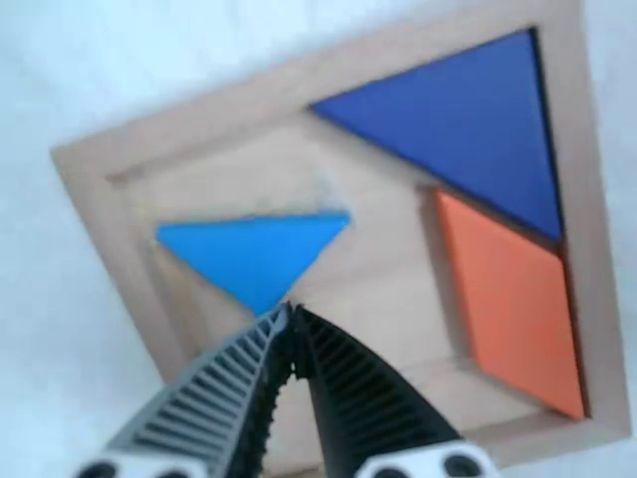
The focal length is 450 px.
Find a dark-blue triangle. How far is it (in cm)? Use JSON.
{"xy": [458, 129], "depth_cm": 9.9}
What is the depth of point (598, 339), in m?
0.113
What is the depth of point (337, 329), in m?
0.110
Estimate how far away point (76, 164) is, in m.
0.103
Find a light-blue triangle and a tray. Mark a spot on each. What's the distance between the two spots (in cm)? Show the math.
Light-blue triangle: pixel (255, 254), depth ≈ 10.8 cm
Tray: pixel (90, 199), depth ≈ 10.6 cm
Offset in the image plane ≈ 4.0 cm
Depth offset = 10.8 − 10.6 = 0.2 cm
Total distance = √(offset in the image plane² + depth offset²) = √(4.0² + 0.2²) = 4.0 cm
